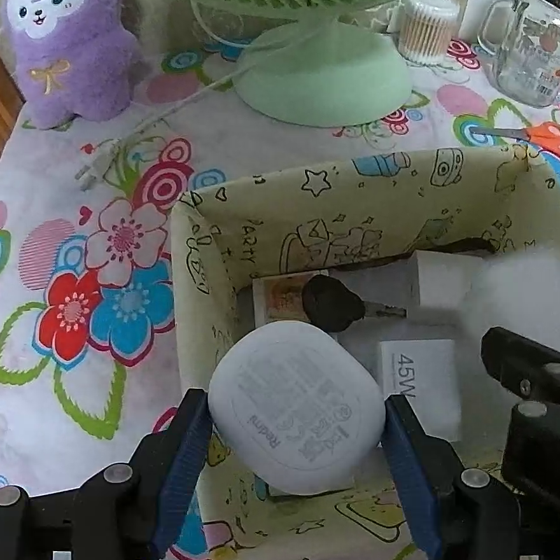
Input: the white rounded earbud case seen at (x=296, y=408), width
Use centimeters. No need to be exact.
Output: 5 centimeters
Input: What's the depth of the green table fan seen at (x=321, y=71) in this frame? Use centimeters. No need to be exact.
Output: 31 centimeters
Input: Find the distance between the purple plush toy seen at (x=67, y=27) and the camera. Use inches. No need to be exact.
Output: 9 inches
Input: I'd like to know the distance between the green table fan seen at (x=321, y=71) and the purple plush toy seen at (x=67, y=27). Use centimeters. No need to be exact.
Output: 23 centimeters
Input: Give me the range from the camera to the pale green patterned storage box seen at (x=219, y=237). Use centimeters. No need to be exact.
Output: 19 centimeters
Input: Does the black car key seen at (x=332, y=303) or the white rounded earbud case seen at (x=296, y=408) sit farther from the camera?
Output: The black car key
